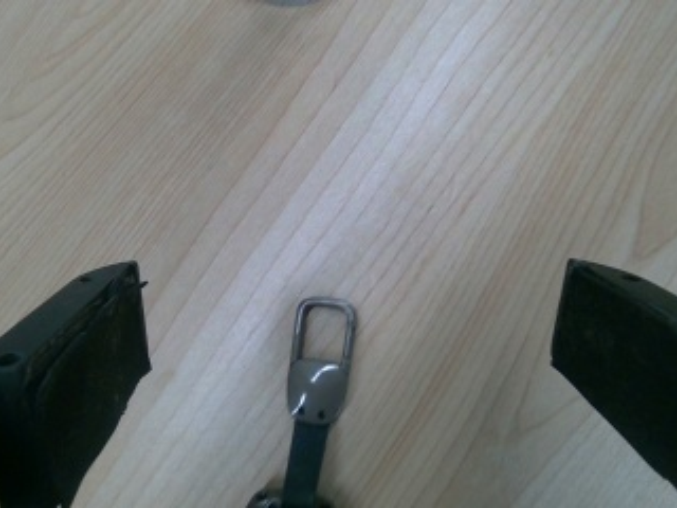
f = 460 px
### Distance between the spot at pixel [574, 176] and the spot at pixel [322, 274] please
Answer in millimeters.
About 92 mm.

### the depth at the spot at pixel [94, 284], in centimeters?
About 7.9 cm.

